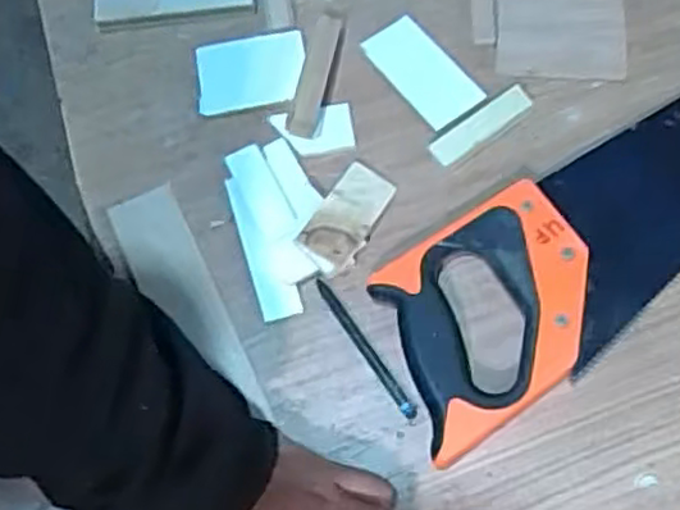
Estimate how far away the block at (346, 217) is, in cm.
52.3
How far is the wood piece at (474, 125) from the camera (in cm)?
54.8
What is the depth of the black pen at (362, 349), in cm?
49.9
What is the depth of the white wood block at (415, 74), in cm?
57.1
